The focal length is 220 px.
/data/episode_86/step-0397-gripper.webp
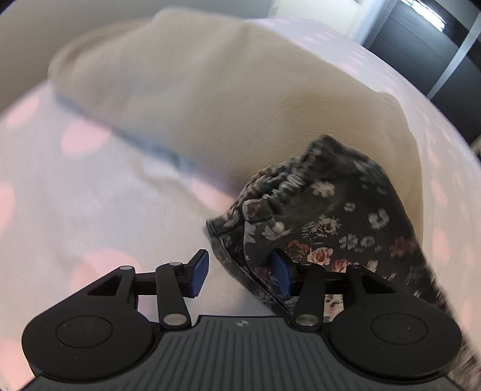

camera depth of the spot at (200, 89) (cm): 21
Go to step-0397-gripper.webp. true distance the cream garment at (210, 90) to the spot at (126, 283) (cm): 20
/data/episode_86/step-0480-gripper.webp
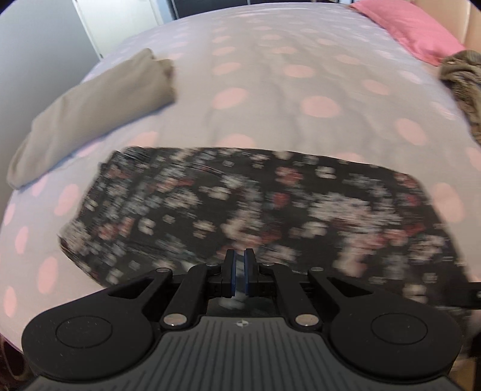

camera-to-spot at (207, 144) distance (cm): 35
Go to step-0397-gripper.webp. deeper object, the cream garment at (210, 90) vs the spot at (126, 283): cream garment at (210, 90)
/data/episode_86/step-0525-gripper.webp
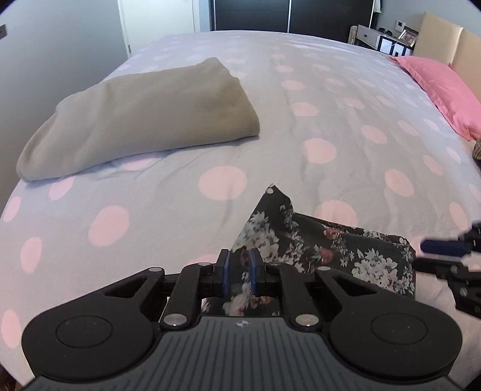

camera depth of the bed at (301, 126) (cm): 43
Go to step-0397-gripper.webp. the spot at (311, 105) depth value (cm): 21
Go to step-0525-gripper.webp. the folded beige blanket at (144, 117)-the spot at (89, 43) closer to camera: folded beige blanket at (144, 117)
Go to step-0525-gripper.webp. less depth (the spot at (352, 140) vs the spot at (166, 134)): spot at (166, 134)
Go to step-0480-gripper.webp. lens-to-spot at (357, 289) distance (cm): 7
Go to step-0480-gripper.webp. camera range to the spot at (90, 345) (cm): 4
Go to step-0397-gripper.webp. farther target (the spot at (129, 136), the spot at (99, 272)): spot at (129, 136)
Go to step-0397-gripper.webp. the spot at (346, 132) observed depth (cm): 21
